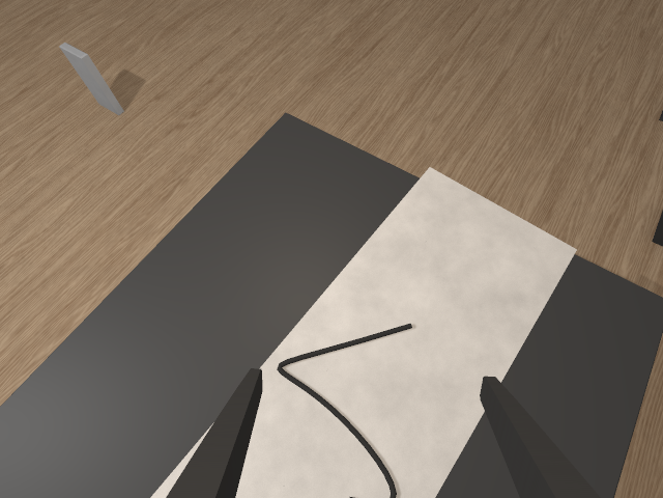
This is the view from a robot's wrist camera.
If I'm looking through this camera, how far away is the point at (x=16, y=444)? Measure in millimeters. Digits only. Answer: 388
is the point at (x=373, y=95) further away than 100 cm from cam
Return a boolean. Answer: True
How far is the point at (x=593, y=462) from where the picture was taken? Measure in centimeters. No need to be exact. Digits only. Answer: 37
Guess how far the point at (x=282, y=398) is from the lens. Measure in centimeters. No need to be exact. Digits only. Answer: 40
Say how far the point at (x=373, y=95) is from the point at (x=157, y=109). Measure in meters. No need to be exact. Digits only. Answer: 0.94
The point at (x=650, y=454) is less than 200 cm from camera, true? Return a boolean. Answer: True
